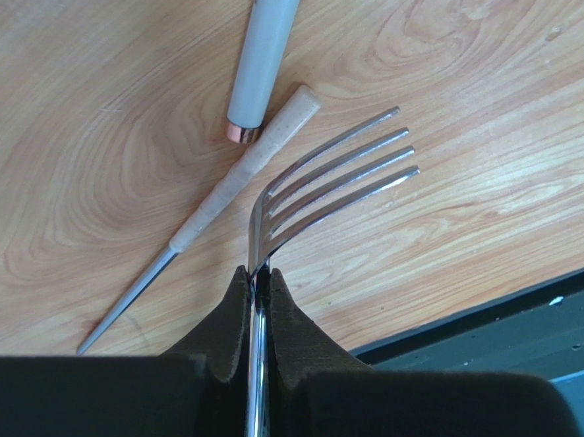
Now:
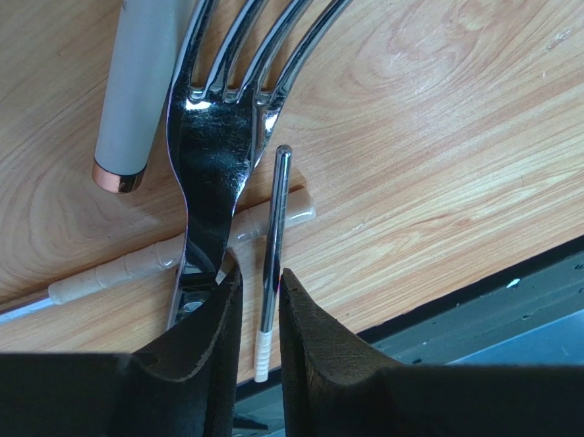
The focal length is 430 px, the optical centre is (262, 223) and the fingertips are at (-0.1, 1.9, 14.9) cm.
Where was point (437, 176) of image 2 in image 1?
[459, 158]
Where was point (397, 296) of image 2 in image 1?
[432, 295]
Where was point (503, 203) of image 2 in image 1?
[530, 199]
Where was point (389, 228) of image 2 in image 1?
[417, 209]
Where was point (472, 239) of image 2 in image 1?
[503, 237]
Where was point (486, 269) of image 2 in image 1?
[524, 278]
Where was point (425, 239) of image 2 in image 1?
[454, 229]
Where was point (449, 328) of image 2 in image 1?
[491, 348]
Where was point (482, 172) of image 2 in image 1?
[503, 159]
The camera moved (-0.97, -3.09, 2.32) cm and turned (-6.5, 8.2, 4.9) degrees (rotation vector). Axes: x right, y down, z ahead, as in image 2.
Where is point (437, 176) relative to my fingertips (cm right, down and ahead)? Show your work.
Match in image 1: (459, 158)
Lens distortion: small
With the camera's turn undone = (459, 158) rotated by (6.5, -8.2, -4.9) degrees = (385, 98)
Shift in y = 98 - 176 = -78 px
Pixels from centre = 98 - 223 = -125 px
Depth = (focal length * move down - pixels from centre * move ahead) / shift = (430 * (-3.09) - (-125) * 2.32) / (-78) = (-1328.7 - (-290)) / (-78) = -1038.7 / (-78) = 13.3 cm
Right of the camera = (x - centre x) * depth / focal length = (437 - 262) * 13.3 / 430 = 5.4 cm
Down from the camera = (y - centre y) * depth / focal length = (176 - 223) * 13.3 / 430 = -1.5 cm
From the fingertips = (right, down, depth) - fingertips = (5.4, -1.5, 13.3) - (-0.1, 1.9, 14.9) = (5.5, -3.4, -1.6) cm
Between the fingers? no
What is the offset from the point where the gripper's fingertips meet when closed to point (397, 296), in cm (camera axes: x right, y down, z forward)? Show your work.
Match in image 1: (432, 295)
Lens distortion: small
With the camera's turn undone = (432, 295) rotated by (6.5, -8.2, -4.9) degrees = (366, 232)
Shift in y = 232 - 296 = -64 px
Pixels from centre = 232 - 223 = 9 px
Depth = (focal length * move down - pixels from centre * move ahead) / shift = (430 * (-3.09) - 9 * 2.32) / (-64) = (-1328.7 - 20.88) / (-64) = -1349.58 / (-64) = 21.1 cm
Right of the camera = (x - centre x) * depth / focal length = (397 - 262) * 21.1 / 430 = 6.6 cm
Down from the camera = (y - centre y) * depth / focal length = (296 - 223) * 21.1 / 430 = 3.6 cm
From the fingertips = (right, down, depth) - fingertips = (6.6, 3.6, 21.1) - (-0.1, 1.9, 14.9) = (6.7, 1.7, 6.2) cm
Between the fingers? no
